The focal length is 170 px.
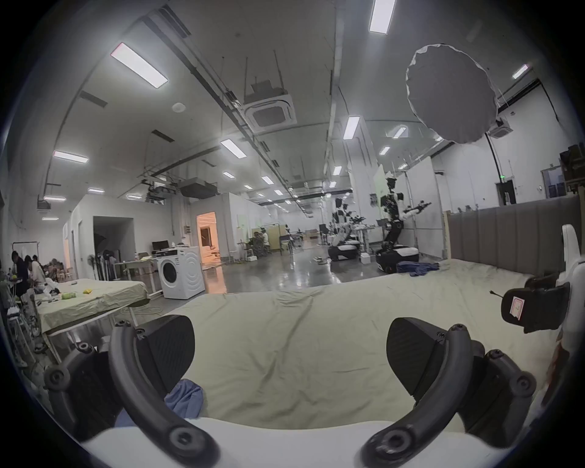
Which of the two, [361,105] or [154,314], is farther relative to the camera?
[361,105]

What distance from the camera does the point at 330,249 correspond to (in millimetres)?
4250

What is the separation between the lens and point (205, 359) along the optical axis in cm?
41.3

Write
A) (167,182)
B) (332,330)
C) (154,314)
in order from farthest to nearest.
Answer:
(167,182)
(154,314)
(332,330)

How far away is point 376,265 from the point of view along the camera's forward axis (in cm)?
307.4

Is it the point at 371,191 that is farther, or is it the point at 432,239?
the point at 371,191

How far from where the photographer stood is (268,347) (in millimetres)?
486

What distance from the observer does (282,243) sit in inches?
284.73

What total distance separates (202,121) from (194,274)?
5.112 meters

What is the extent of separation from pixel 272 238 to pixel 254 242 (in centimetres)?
90.4

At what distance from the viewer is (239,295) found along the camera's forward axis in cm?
109.9

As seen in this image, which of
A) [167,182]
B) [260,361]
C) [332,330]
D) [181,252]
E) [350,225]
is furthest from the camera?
[167,182]

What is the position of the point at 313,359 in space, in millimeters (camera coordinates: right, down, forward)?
(58, 347, 402)

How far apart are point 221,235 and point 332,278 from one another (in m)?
5.876

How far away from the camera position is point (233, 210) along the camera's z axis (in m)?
7.353

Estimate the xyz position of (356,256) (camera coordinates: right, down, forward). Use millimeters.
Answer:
(1570, 535, 4089)

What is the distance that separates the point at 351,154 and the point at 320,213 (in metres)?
3.053

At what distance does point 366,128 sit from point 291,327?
7.651 metres

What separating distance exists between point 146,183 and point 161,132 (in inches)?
86.76

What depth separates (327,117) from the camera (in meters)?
5.667

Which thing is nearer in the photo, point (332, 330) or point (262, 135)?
point (332, 330)

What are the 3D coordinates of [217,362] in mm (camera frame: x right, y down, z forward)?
(-229, 389, 400)

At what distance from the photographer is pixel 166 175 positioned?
238.77 inches
